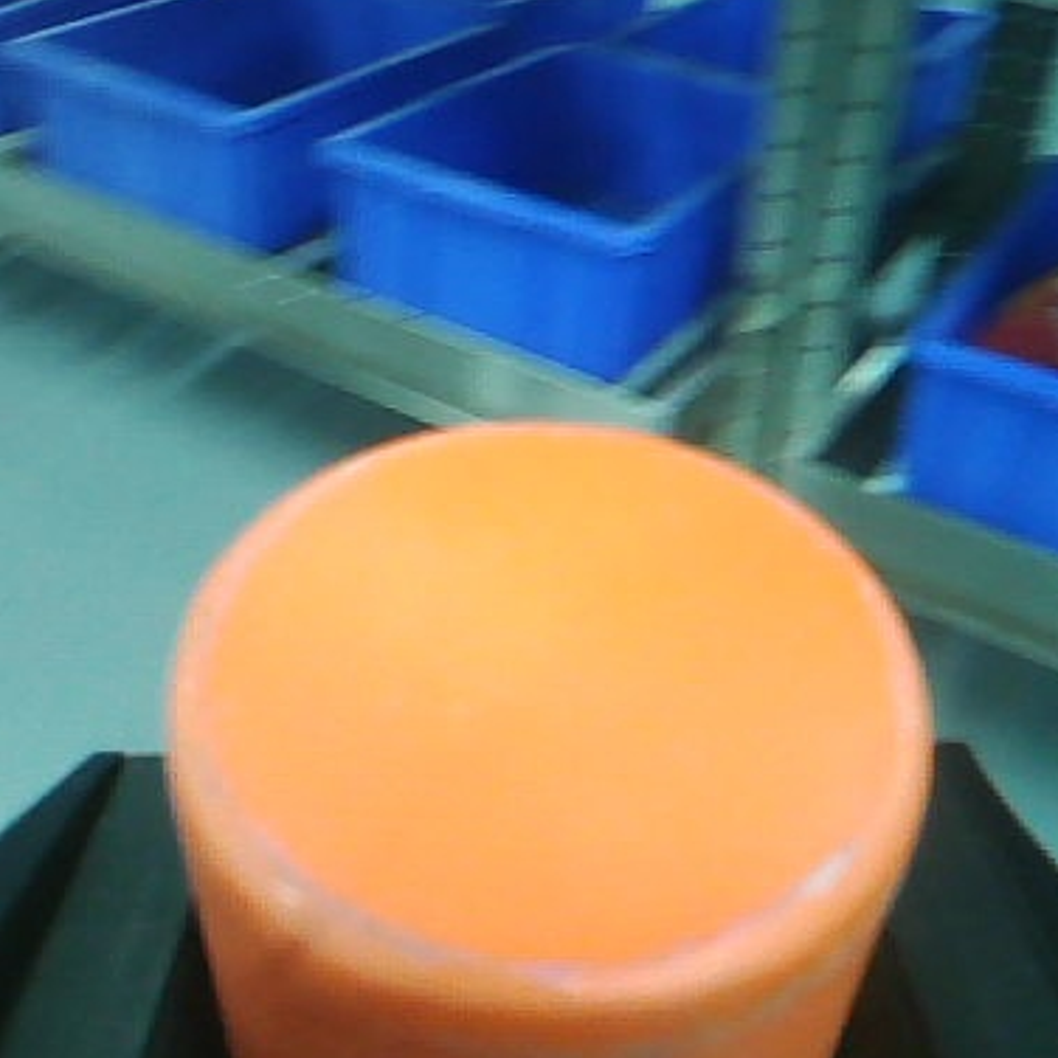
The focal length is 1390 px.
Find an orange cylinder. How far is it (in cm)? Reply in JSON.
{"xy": [552, 761], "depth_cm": 8.7}
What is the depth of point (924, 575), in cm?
124.0
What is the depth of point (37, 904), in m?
0.098
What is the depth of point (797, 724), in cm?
8.8
